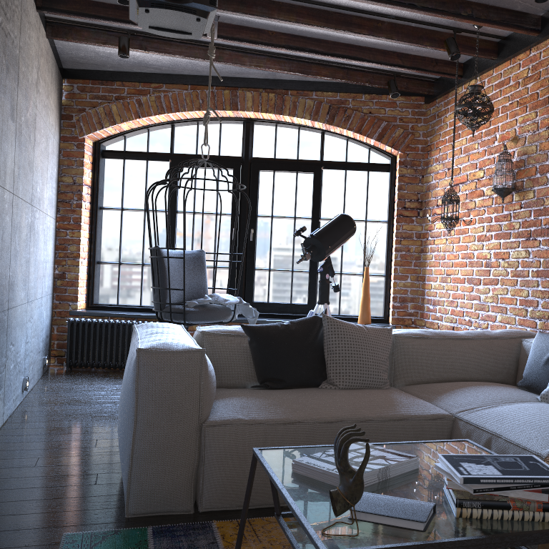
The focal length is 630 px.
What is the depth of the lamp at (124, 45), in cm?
477.8
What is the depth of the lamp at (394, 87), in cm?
545.8
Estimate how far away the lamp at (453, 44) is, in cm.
445.0
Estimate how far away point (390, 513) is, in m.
1.456
